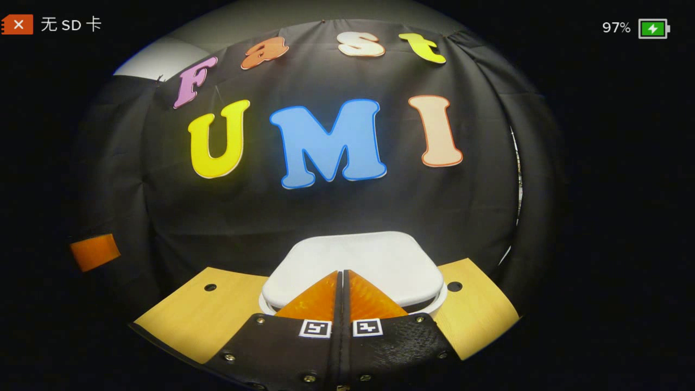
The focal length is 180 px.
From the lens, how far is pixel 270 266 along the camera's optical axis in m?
0.56

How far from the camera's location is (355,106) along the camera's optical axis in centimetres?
47.0

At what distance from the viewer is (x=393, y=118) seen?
483mm

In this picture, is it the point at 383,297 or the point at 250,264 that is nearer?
the point at 383,297

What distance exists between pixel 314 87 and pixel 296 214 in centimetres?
48.0

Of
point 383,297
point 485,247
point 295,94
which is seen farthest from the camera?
point 485,247

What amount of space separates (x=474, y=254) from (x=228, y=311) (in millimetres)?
931

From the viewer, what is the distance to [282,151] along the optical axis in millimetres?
489

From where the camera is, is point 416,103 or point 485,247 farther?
point 485,247

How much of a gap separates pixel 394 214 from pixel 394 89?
1.591ft

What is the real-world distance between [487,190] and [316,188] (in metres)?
0.64

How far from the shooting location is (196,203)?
0.50 metres

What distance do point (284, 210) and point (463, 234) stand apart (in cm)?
65.9

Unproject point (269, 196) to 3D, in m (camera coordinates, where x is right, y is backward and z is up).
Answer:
(-0.243, -0.515, 0.013)

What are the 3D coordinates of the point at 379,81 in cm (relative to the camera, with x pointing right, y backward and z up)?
(11.7, -45.3, 46.0)

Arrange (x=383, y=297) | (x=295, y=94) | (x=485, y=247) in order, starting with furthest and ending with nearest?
(x=485, y=247), (x=295, y=94), (x=383, y=297)

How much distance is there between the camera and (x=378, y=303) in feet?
0.29

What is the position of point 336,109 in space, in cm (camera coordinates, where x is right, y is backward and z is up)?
(-2.8, -47.0, 31.8)

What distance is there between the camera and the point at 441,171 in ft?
1.69

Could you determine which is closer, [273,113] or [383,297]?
[383,297]

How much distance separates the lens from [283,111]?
1.507 ft

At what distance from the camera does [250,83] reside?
0.42 metres

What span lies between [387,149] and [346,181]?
0.561 ft
